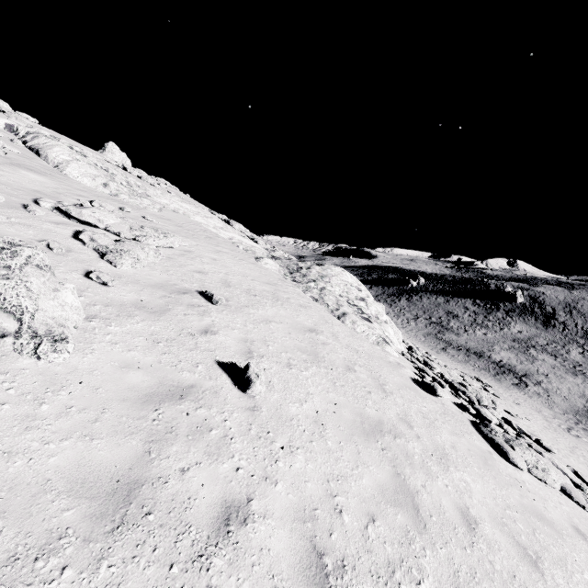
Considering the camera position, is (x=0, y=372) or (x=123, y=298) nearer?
(x=0, y=372)

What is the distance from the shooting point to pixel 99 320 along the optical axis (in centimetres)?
561

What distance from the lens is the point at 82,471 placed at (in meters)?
3.13

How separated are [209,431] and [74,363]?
2.28 metres

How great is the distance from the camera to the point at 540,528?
6.00 metres

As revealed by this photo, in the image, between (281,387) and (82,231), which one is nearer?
(281,387)

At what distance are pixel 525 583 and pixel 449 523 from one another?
3.74 feet

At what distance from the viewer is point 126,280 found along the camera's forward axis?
7512 mm

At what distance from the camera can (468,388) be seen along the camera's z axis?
1502 centimetres

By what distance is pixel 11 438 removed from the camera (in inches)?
124

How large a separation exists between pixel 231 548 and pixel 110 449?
176 centimetres

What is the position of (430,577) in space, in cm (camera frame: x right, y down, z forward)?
(174, 361, 374)

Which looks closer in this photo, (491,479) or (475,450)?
(491,479)

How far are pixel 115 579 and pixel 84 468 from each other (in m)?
1.15

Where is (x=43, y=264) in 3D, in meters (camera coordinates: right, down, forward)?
(-4.64, -0.55, 5.45)

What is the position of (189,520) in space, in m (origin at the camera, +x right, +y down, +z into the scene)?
(-1.12, 2.43, 3.15)

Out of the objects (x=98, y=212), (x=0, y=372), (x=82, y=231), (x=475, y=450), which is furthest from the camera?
(x=98, y=212)

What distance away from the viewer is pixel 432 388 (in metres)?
10.6

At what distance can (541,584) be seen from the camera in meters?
4.48

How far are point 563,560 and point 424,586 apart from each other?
13.1 feet

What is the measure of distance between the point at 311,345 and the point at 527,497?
633 cm

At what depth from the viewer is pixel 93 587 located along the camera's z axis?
7.86ft

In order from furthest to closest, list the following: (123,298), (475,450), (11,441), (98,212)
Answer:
(98,212) → (475,450) → (123,298) → (11,441)
